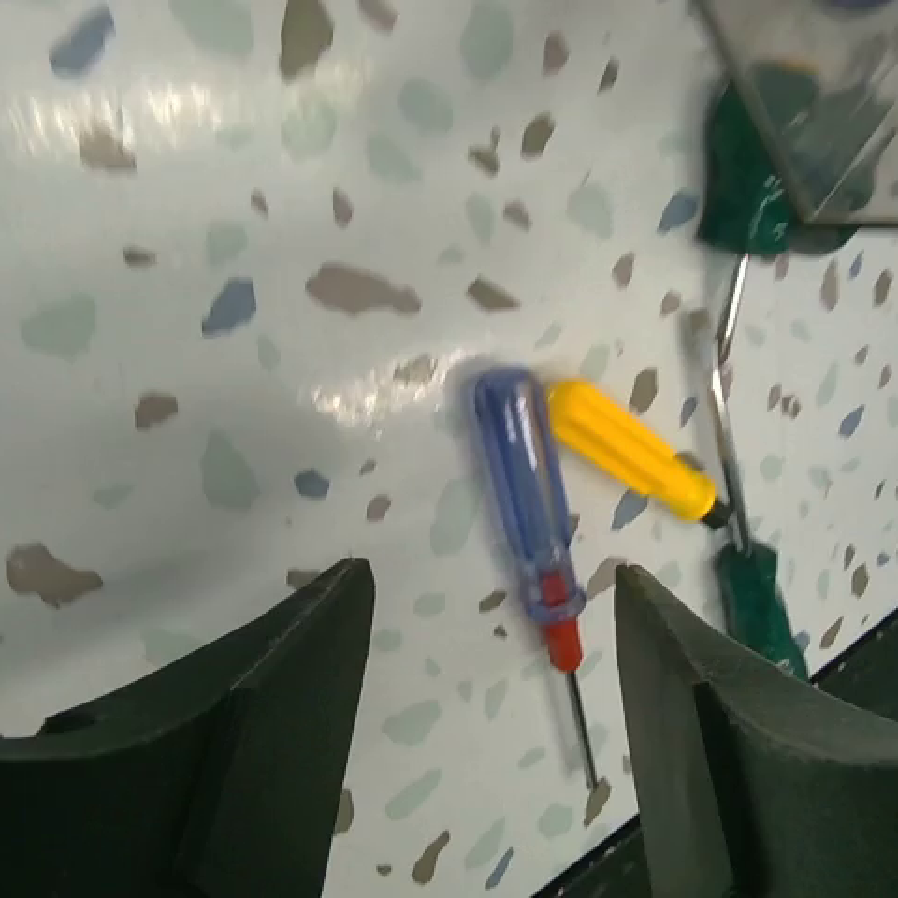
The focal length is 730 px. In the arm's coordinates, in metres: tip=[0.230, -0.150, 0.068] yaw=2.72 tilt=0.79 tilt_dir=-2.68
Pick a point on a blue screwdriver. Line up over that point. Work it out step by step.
Blue screwdriver: pixel (509, 397)
Going straight down, the gripper lands at: (368, 491)
Offset right in the image: about 0.037 m
Offset up in the image: about 0.025 m
Image right, in the arm's axes = (cos(yaw), sin(yaw)) = (cos(2.72), sin(2.72)) = (-0.912, 0.409)
Image up, in the arm's axes = (-sin(yaw), cos(yaw)) = (-0.409, -0.912)
Move = offset right * image right + offset up * image up = 0.037 * (-0.912, 0.409) + 0.025 * (-0.409, -0.912) = (-0.044, -0.008) m
New position = tip + move = (0.230, -0.150) + (-0.044, -0.008) = (0.186, -0.158) m
Distance to move = sqrt((-0.044)^2 + (-0.008)^2) = 0.045 m
Lined up to begin with (within 0.02 m)? 0.045 >= 0.02, so no
